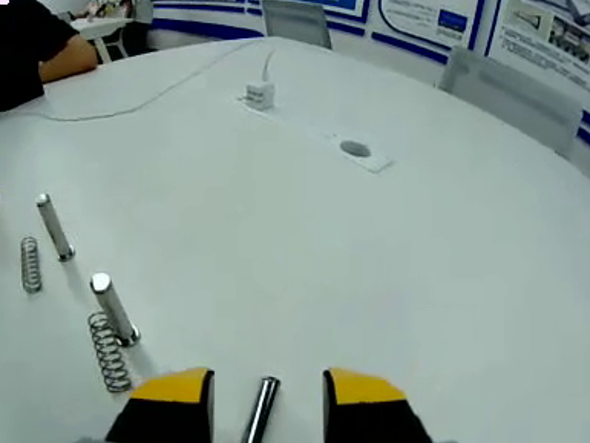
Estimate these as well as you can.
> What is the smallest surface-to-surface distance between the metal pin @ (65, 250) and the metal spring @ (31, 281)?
0.7 inches
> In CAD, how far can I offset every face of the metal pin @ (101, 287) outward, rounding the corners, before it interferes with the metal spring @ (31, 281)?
3.3 inches
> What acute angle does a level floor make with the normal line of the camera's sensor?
40°
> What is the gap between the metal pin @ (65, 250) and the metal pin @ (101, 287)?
3.4 inches
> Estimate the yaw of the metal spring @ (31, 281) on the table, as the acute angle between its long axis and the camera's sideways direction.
53°
